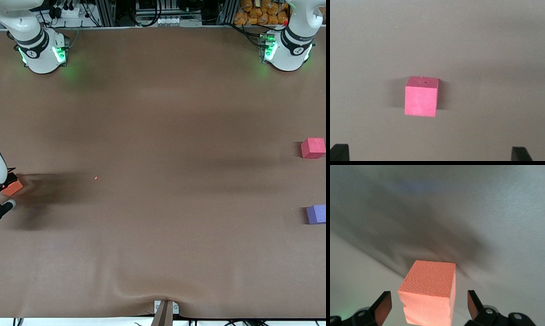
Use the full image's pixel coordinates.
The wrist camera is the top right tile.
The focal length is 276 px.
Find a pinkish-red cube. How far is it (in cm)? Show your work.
Location: (421, 96)
Opposite edges: (419, 115), (423, 76)
Apparent span = sqrt((423 - 419)^2 + (115 - 76)^2) = 39 px
Real span ≈ 7.9 cm
Distance from the camera = focal length * real span / apparent span = 276 * 7.9 / 39 = 55.9 cm
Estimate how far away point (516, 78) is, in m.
0.571
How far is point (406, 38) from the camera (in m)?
0.553
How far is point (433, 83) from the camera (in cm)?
54.3
